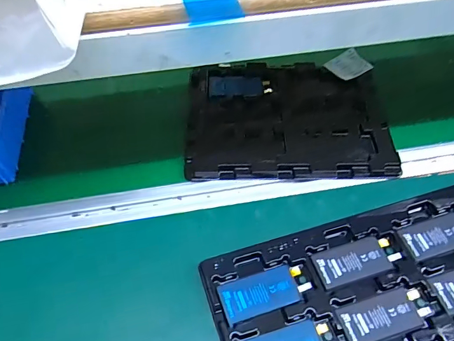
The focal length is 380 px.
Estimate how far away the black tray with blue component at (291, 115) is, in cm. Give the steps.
Endpoints: (186, 129), (389, 126)
Physical size ≈ 28.8 cm
Apparent size = √((389 − 186)² + (129 − 126)²) = 203 px
Depth = focal length × physical size / apparent size = 380 × 28.8 / 203 = 53.9 cm
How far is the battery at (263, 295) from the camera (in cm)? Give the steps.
Endpoints: (219, 297), (298, 270)
Physical size ≈ 9.0 cm
Apparent size = √((298 − 219)² + (297 − 270)²) = 83 px
Depth = focal length × physical size / apparent size = 380 × 9.0 / 83 = 41.2 cm
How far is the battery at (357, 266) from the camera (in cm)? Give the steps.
Endpoints: (318, 274), (385, 252)
Physical size ≈ 7.9 cm
Apparent size = √((385 − 318)² + (274 − 252)²) = 71 px
Depth = focal length × physical size / apparent size = 380 × 7.9 / 71 = 42.3 cm
